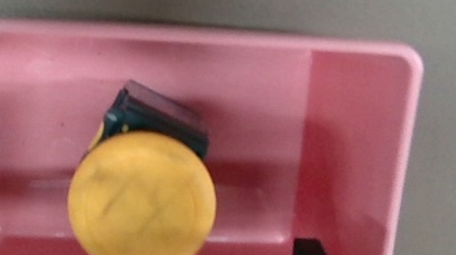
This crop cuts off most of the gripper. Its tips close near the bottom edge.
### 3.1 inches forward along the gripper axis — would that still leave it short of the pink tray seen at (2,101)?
nope

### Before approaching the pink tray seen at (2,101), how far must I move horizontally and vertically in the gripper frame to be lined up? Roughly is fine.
left: 6 centimeters, up: 4 centimeters

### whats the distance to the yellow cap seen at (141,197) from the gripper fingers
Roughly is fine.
4 centimeters

